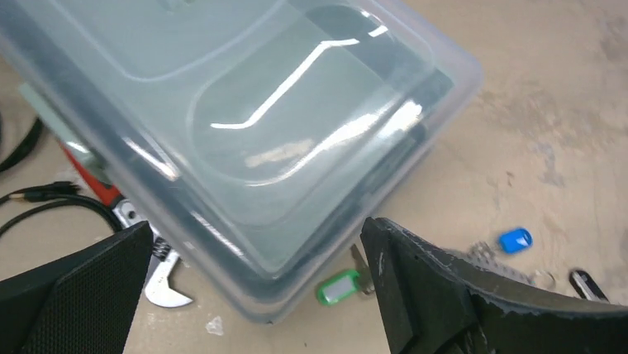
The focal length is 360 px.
(1) Which direction, left or right, would the green-tagged key at (337, 289) need to go to end up on the other side of the blue-tagged key at (515, 240) as seen by the camera?
(A) left
(B) right
Solution: (B) right
(2) Compared with the green-tagged key at (337, 289), which side edge of the frame is the blue-tagged key at (515, 240) farther from, left or right?
(A) right
(B) left
Solution: (B) left
